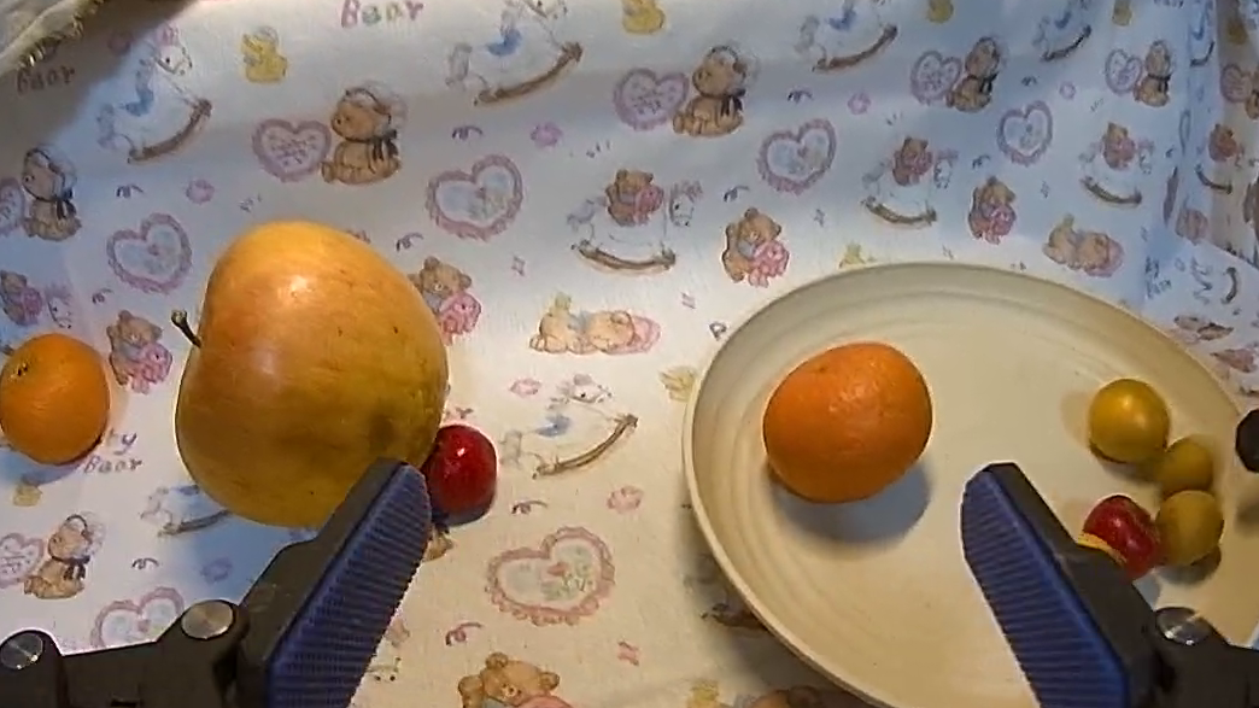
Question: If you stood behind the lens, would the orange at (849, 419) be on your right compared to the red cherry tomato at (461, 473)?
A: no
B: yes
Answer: B: yes

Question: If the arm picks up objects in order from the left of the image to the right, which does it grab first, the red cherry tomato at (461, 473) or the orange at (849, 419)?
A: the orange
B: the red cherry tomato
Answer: B: the red cherry tomato

